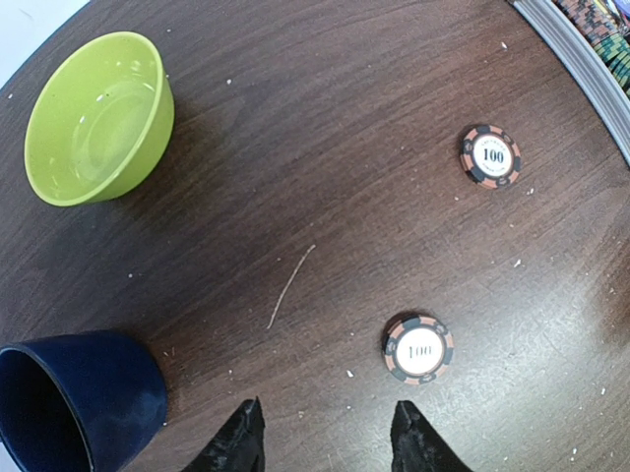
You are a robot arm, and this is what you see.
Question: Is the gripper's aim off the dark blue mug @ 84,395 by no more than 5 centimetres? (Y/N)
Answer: N

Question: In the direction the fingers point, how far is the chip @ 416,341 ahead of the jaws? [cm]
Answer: 7.5 centimetres

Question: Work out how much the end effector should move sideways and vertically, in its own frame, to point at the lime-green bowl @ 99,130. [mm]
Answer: 162 millimetres to the left, 84 millimetres up

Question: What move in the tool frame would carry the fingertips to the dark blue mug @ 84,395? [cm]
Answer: 10.9 centimetres to the left, 2.0 centimetres down, 1.0 centimetres forward

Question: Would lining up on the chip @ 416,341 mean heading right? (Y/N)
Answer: Y

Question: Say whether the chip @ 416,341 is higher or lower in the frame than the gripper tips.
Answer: higher

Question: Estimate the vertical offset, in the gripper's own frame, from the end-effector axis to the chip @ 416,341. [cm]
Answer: 3.4 centimetres down

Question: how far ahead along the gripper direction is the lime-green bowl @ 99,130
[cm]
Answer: 14.2 centimetres

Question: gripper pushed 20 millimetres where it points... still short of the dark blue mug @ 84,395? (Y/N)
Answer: N

